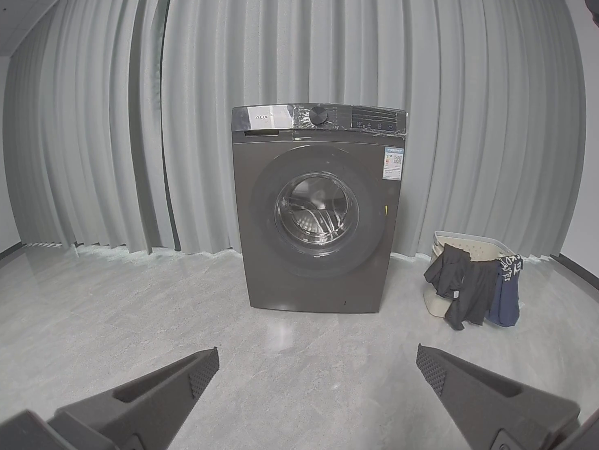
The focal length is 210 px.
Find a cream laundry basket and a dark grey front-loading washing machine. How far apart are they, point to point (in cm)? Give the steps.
Cream laundry basket: at (482, 248), depth: about 92.3 cm
Dark grey front-loading washing machine: at (317, 170), depth: about 67.2 cm
Difference in the image plane: about 90.9 cm
Depth difference = 92.3 - 67.2 = 25.1 cm
Straight-line distance = sqrt(difference in the image plane^2 + depth difference^2) = sqrt(90.9^2 + 25.1^2) = 94.3 cm
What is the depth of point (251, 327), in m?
0.851
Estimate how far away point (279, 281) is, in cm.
86.8
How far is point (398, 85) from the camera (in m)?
0.983
